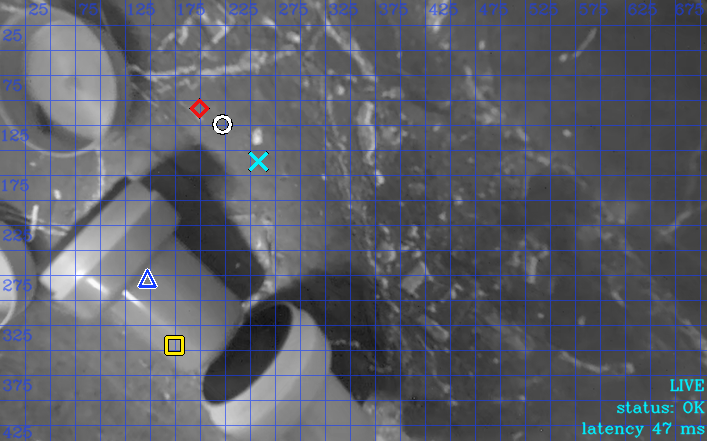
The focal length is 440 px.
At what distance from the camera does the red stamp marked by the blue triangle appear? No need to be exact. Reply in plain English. The depth is 0.08 m.
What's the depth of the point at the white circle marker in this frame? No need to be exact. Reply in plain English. Around 0.09 m.
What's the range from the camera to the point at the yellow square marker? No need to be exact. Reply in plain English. Its depth is about 0.08 m.
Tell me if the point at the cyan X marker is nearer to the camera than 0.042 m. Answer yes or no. No.
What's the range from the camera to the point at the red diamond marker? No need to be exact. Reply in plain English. 0.09 m.
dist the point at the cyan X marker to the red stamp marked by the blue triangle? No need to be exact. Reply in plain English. It comes to 0.03 m.
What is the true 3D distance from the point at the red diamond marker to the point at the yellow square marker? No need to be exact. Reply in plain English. I'd say 0.05 m.
